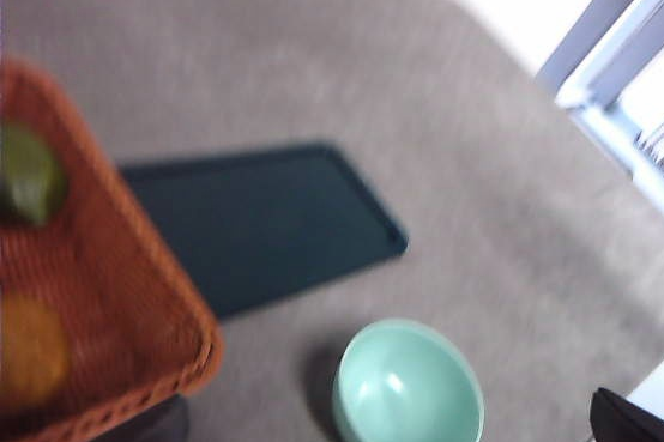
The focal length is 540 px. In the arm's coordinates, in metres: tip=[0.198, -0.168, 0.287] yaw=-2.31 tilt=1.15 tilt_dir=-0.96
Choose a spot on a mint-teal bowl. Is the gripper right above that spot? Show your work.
Mint-teal bowl: pixel (409, 407)
Where the gripper would land: below the picture
Gap right in the picture ≈ 0.136 m
Gap up in the picture ≈ 0.158 m
Picture right, in the arm's axes = (cos(yaw), sin(yaw)) = (cos(-2.31), sin(-2.31)) = (-0.674, -0.739)
Picture up, in the arm's axes = (-sin(yaw), cos(yaw)) = (0.739, -0.674)
Move = gap right × picture right + gap up × picture up = 0.136 × (-0.674, -0.739) + 0.158 × (0.739, -0.674) = (0.025, -0.207) m
Target = tip + move = (0.198, -0.168) + (0.025, -0.207) = (0.223, -0.375) m
Distance to move = √(0.025² + (-0.207)²) = 0.209 m
Lined up (within 0.02 m)? 0.209 ≥ 0.02, so no
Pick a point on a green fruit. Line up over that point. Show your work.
Green fruit: pixel (32, 180)
Where the gripper would land: below the picture
Gap right in the picture ≈ -0.162 m
Gap up in the picture ≈ 0.219 m
Picture right, in the arm's axes = (cos(yaw), sin(yaw)) = (cos(-2.31), sin(-2.31)) = (-0.674, -0.739)
Picture up, in the arm's axes = (-sin(yaw), cos(yaw)) = (0.739, -0.674)
Move = gap right × picture right + gap up × picture up = -0.162 × (-0.674, -0.739) + 0.219 × (0.739, -0.674) = (0.271, -0.028) m
Target = tip + move = (0.198, -0.168) + (0.271, -0.028) = (0.469, -0.196) m
Distance to move = √(0.271² + (-0.028)²) = 0.272 m
Lined up to begin with (within 0.02 m)? 0.272 ≥ 0.02, so no
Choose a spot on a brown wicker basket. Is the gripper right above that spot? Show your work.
Brown wicker basket: pixel (145, 340)
Where the gripper would land: below the picture
Gap right in the picture ≈ -0.068 m
Gap up in the picture ≈ 0.152 m
Picture right, in the arm's axes = (cos(yaw), sin(yaw)) = (cos(-2.31), sin(-2.31)) = (-0.674, -0.739)
Picture up, in the arm's axes = (-sin(yaw), cos(yaw)) = (0.739, -0.674)
Move = gap right × picture right + gap up × picture up = -0.068 × (-0.674, -0.739) + 0.152 × (0.739, -0.674) = (0.158, -0.052) m
Target = tip + move = (0.198, -0.168) + (0.158, -0.052) = (0.356, -0.220) m
Distance to move = √(0.158² + (-0.052)²) = 0.166 m
Lined up (within 0.02 m)? 0.166 ≥ 0.02, so no
